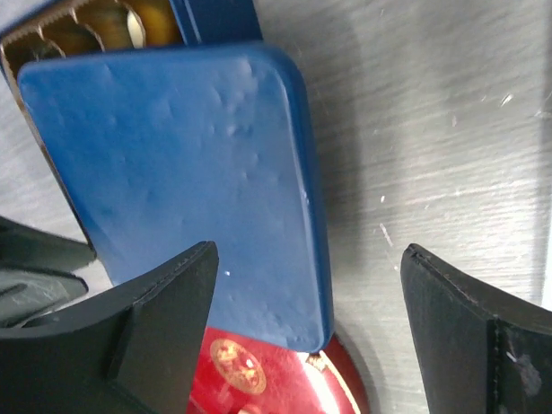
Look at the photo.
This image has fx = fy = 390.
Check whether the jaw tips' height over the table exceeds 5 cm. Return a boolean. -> True.
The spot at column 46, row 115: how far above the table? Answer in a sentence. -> It's 7.7 cm up.
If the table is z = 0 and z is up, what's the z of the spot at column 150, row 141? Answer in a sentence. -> It's 6.7 cm up.
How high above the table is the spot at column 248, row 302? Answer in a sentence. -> Its height is 6.2 cm.
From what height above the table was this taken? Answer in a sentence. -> It's 20.5 cm up.
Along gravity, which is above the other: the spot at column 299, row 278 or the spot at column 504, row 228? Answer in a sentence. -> It's the spot at column 299, row 278.
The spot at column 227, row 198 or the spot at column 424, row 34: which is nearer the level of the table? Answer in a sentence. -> It's the spot at column 424, row 34.
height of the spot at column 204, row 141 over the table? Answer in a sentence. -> It's 6.5 cm up.
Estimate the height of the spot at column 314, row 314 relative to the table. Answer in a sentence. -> It's 5.9 cm up.
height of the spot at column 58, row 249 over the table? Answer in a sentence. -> Its height is 8.0 cm.
